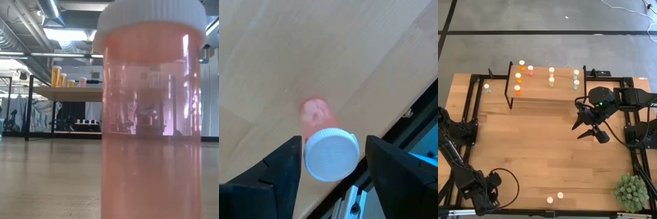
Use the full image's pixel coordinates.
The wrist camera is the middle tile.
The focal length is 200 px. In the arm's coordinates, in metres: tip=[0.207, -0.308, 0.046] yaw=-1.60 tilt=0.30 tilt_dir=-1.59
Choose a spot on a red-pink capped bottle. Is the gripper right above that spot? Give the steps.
Red-pink capped bottle: at (326, 151)
Spot straight below the gripper: (331, 145)
Offset right in the image: about -0.009 m
Offset up in the image: about 0.008 m (measured in the arm's xy plane; from this camera angle, the point appears below the landing spot)
Image right, in the arm's axes = (cos(yaw), sin(yaw)) = (cos(-1.60), sin(-1.60)) = (-0.029, -1.000)
Image up, in the arm's axes = (-sin(yaw), cos(yaw)) = (1.000, -0.029)
Move = offset right * image right + offset up * image up = -0.009 * (-0.029, -1.000) + 0.008 * (1.000, -0.029) = (0.008, 0.009) m
Target = tip + move = (0.207, -0.308) + (0.008, 0.009) = (0.215, -0.299) m
Distance to move = sqrt(0.008^2 + 0.009^2) = 0.012 m
Lined up (within 0.02 m)? 0.012 < 0.02, so yes
